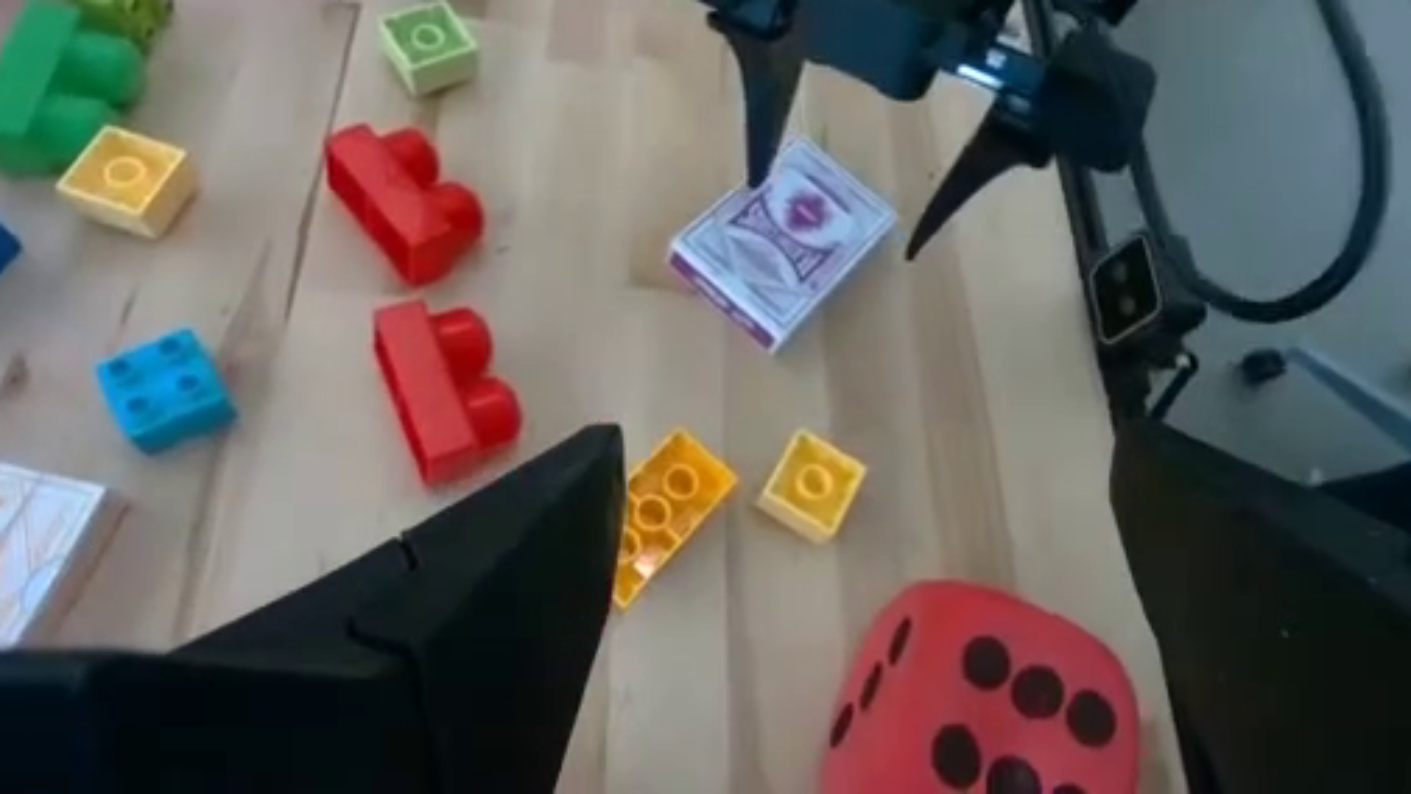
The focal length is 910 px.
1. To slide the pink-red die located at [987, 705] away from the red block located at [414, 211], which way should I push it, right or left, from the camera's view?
right
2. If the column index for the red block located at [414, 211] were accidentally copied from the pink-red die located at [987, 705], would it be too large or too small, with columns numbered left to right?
too large
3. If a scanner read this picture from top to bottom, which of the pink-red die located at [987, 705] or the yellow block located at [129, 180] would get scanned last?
the pink-red die
